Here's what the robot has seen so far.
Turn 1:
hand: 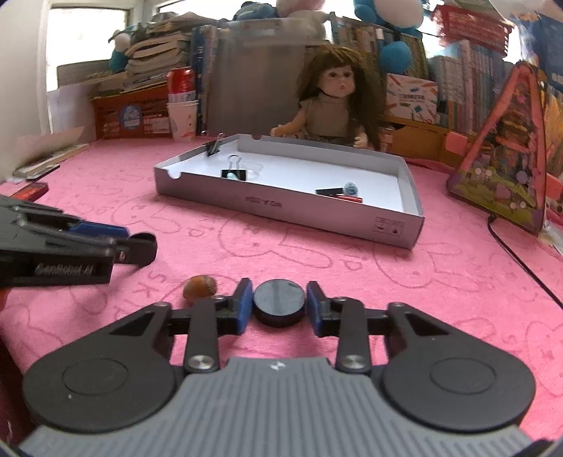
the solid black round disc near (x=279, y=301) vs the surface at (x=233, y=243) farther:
the surface at (x=233, y=243)
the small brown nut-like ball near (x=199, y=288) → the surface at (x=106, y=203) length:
223 mm
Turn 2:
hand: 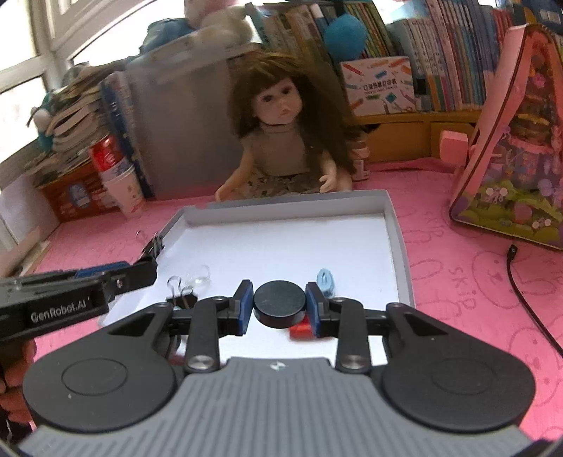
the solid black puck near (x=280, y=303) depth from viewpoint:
119 mm
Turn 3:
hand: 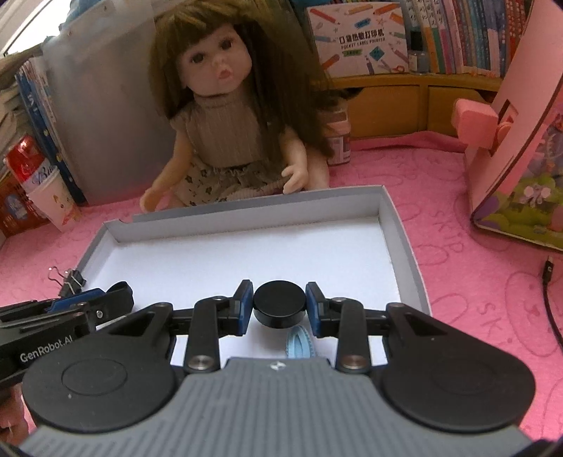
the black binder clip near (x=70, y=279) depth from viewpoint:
197 mm
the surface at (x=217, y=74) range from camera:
198 mm
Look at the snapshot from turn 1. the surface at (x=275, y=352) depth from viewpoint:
135 mm
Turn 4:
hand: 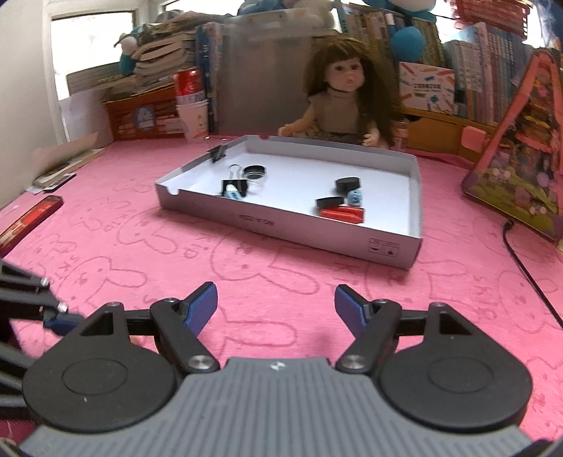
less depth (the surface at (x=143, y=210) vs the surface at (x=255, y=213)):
the surface at (x=255, y=213)
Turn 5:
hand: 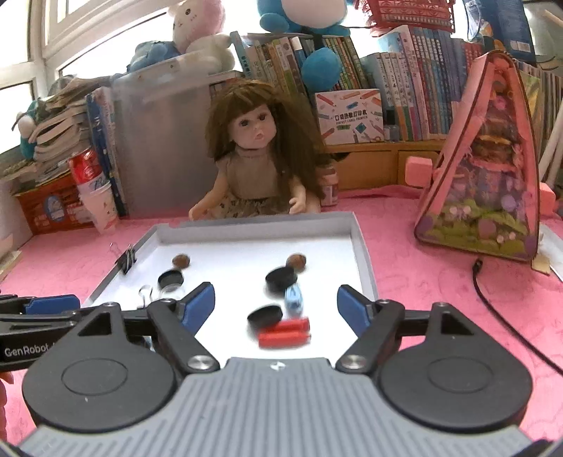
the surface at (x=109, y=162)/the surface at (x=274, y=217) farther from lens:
the surface at (x=109, y=162)
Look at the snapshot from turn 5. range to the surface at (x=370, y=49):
430 mm
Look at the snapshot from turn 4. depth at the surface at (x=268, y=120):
564 mm
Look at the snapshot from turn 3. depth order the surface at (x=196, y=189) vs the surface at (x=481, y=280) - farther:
the surface at (x=196, y=189)
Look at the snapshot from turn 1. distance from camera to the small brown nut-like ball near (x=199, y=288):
152 mm
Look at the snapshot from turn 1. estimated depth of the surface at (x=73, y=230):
156 mm
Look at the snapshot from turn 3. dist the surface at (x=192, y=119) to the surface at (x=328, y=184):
154 mm
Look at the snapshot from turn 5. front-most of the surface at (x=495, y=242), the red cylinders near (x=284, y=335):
the red cylinders near (x=284, y=335)
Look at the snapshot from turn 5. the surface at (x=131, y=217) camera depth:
503 mm
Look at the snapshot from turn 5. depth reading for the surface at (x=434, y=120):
423 mm
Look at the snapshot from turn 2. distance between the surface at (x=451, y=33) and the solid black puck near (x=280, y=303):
504 mm
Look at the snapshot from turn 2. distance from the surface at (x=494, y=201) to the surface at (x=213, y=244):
359 mm
